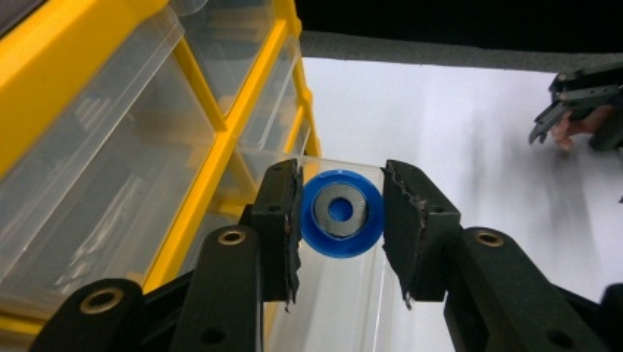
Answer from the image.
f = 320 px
What's the range from the camera to pixel (55, 87)? No need to be exact.
89 mm

Pixel (573, 179) is how far from the camera? No need to be exact.
382 mm

Estimate how far from the lens pixel (281, 280) is. No need to be exact.
76 mm

How far is pixel (341, 213) from pixel (573, 179)? No need to be exact.
426 mm

is pixel (341, 213) closer than 50 mm to the camera
Reply YES or NO.
NO

Pixel (256, 87) is it farther from camera than pixel (84, 197)? Reply YES or NO.
YES

Say the depth of pixel (576, 242). No need to be exact.
342 mm

distance pixel (55, 87) and pixel (84, 197)
No need to be exact.
42 mm

